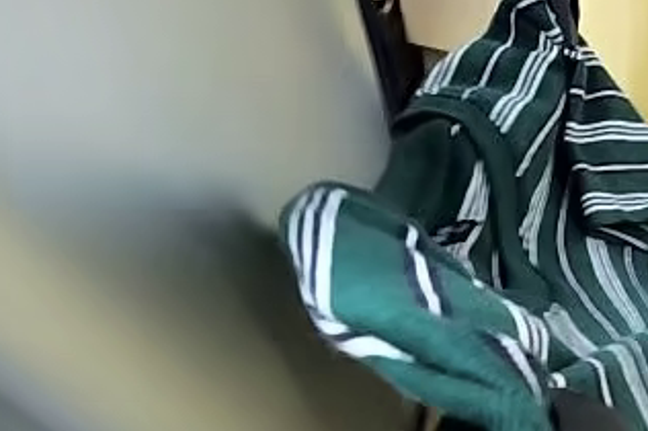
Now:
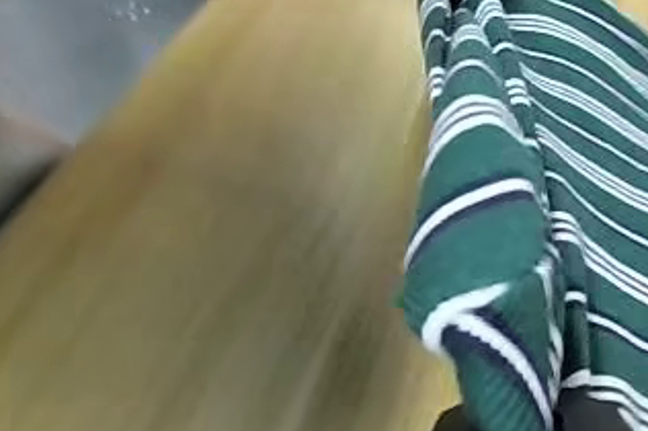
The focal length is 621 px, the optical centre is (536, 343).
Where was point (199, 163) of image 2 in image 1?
hidden
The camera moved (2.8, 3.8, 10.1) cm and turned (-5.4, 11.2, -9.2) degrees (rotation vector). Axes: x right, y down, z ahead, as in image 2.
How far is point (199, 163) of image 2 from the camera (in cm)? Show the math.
Match in image 1: hidden, so can't triangulate
Depth ≈ 19.8 cm
